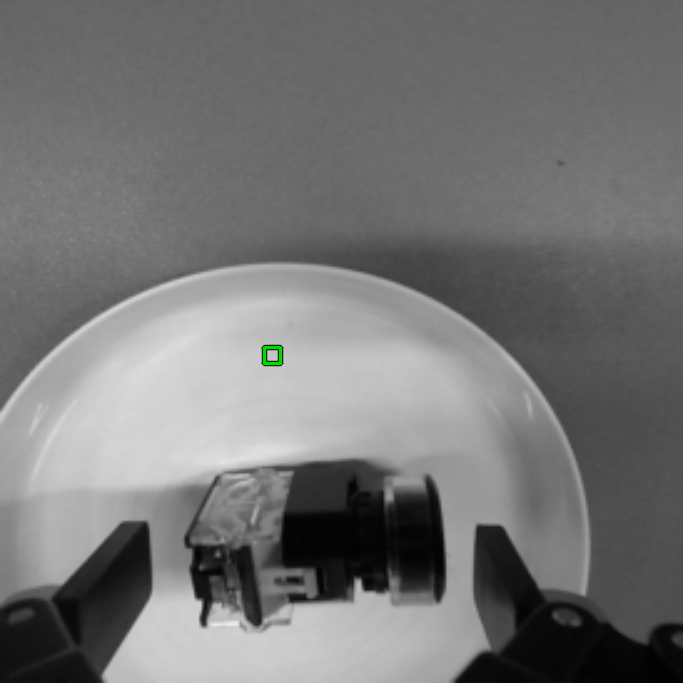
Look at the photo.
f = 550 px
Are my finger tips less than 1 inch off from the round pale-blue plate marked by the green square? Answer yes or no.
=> No
